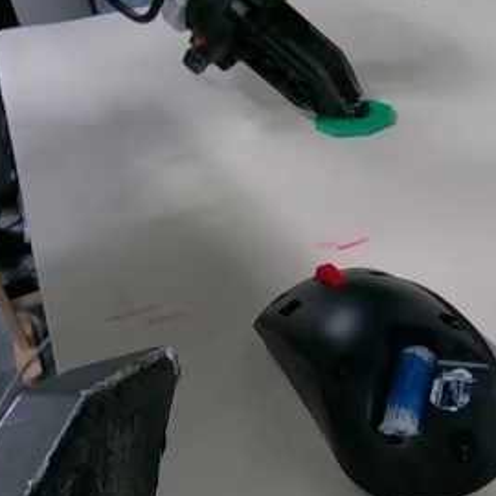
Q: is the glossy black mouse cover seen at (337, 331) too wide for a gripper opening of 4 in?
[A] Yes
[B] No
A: B
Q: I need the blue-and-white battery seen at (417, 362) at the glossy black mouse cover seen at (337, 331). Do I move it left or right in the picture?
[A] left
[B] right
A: A
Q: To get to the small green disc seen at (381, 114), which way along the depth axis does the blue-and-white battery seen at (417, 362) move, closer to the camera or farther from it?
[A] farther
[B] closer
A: A
